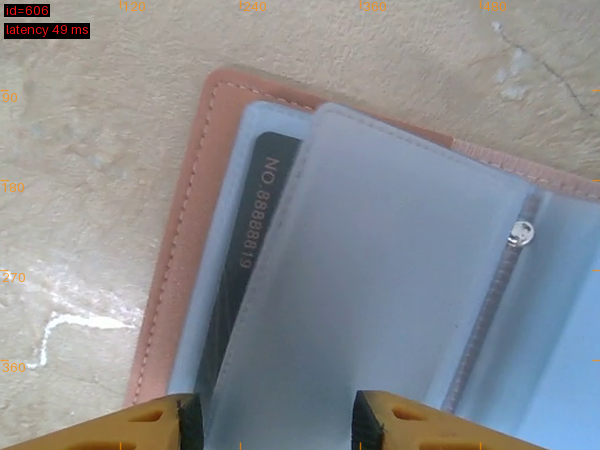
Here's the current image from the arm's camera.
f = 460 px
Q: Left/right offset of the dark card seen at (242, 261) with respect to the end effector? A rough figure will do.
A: left by 8 mm
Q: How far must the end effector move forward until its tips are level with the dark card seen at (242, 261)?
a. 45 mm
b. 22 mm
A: b
